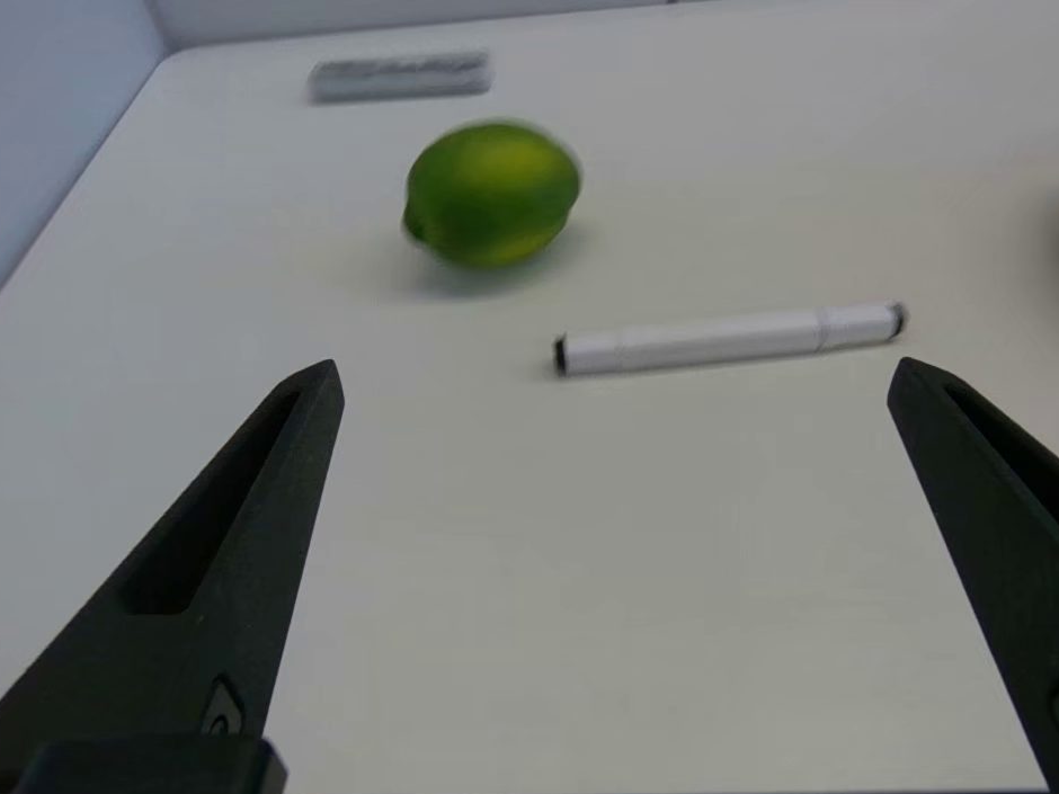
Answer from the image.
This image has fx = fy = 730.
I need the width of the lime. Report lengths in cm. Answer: 7.4
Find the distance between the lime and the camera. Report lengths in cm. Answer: 32.8
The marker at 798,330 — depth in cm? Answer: 31.5
